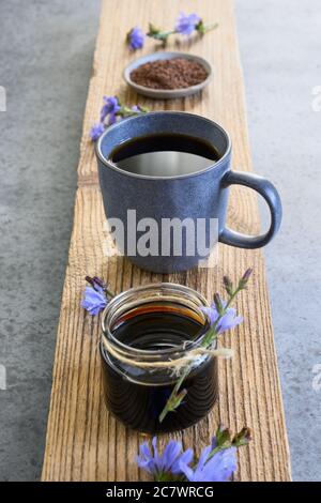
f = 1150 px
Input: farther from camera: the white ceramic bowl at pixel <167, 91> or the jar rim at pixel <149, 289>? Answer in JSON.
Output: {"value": "white ceramic bowl"}
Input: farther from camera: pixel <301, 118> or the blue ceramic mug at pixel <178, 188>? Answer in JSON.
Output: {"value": "pixel <301, 118>"}
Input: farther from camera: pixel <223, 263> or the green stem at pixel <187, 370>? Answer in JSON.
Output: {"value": "pixel <223, 263>"}
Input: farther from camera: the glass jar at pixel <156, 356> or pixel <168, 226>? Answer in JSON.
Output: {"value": "pixel <168, 226>"}
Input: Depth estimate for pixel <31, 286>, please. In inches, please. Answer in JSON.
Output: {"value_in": 43.1}
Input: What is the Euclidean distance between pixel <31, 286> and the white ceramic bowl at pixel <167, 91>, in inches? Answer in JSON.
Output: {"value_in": 9.0}
